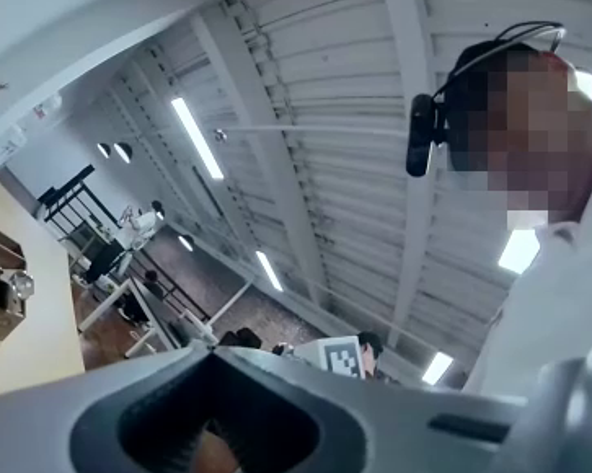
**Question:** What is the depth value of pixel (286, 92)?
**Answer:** The camera is 216 centimetres from pixel (286, 92).

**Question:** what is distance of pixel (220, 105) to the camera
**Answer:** Its depth is about 275 centimetres.

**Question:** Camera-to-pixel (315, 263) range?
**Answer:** 401 centimetres or so.

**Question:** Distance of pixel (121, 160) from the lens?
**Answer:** 352 centimetres.

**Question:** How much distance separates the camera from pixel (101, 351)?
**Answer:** That's 166 centimetres.

